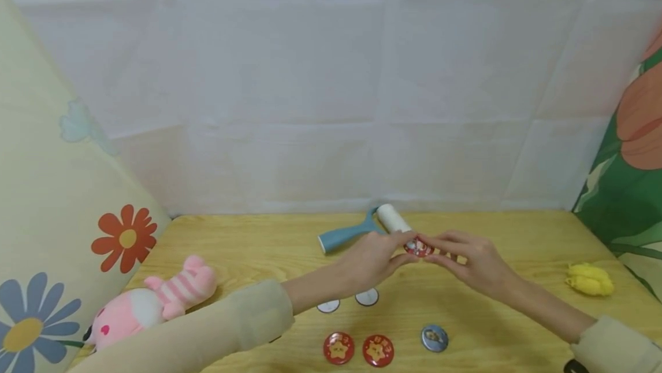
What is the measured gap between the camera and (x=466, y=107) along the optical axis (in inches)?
20.82

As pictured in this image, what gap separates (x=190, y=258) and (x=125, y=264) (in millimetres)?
146

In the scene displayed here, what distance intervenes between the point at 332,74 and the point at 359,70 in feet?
0.164

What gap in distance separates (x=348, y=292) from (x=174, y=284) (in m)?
0.332

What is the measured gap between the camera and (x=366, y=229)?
0.618 m

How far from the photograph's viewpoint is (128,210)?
22.84 inches

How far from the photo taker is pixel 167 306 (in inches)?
18.49

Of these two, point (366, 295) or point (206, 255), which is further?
point (206, 255)

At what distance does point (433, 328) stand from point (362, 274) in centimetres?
22.6

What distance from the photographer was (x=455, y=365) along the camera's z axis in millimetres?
428

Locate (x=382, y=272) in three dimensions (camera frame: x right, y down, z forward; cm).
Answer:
(6.9, 12.6, 37.3)

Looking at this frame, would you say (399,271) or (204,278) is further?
(399,271)

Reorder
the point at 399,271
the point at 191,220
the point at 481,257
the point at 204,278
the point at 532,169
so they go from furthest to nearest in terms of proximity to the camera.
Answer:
the point at 191,220 → the point at 532,169 → the point at 399,271 → the point at 204,278 → the point at 481,257

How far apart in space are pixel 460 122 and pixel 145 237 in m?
0.712

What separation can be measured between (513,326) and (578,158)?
17.12 inches

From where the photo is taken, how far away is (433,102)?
1.721 feet

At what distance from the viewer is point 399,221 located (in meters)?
0.638

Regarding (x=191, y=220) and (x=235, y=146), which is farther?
(x=191, y=220)

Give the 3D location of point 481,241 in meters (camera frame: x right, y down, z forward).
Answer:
(0.216, 0.086, 0.392)

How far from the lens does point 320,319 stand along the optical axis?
49.5 cm

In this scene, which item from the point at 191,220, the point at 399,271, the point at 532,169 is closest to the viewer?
the point at 399,271

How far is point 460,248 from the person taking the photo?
15.47 inches

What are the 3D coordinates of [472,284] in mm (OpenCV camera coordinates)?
(196, 148, 379)
